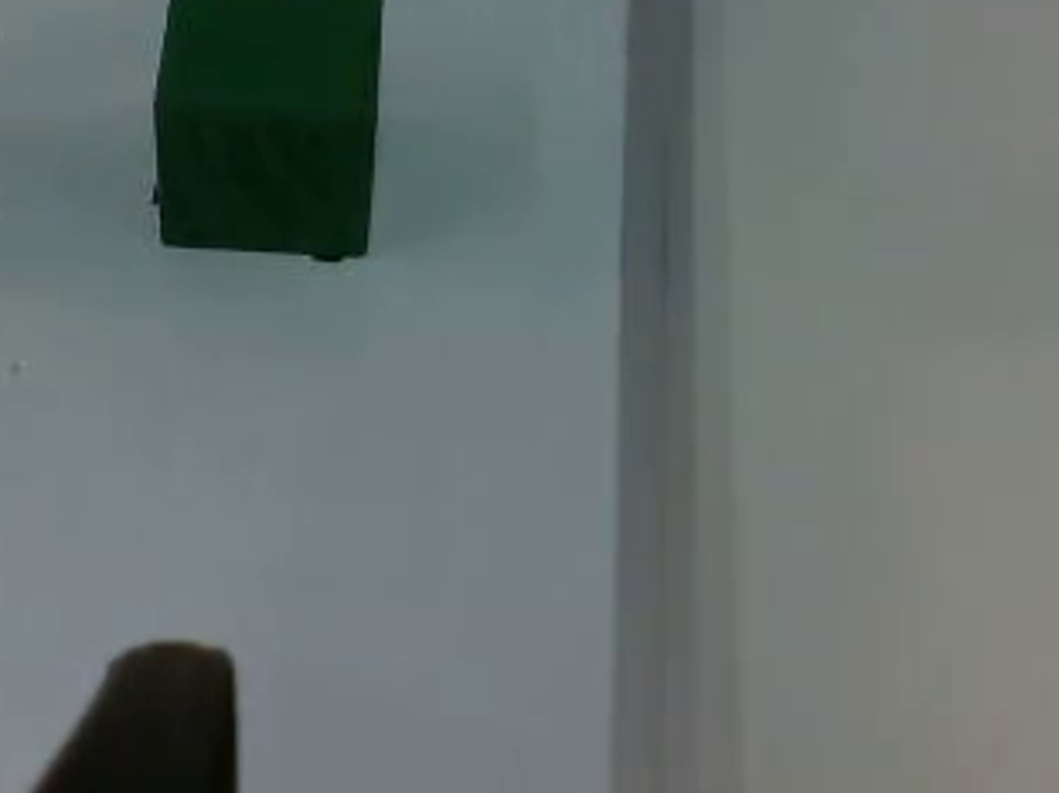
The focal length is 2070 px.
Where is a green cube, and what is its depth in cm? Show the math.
Location: (274, 42)
Edge pixels: (158, 99), (376, 111)
Size in the image = √((376 − 158)² + (111 − 99)²) = 218 px
True size ≈ 4.7 cm
Depth = focal length × true size / size in the image = 2070 × 4.7 / 218 = 44.6 cm
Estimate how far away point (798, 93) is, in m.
0.526
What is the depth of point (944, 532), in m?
0.438
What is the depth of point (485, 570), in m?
0.429
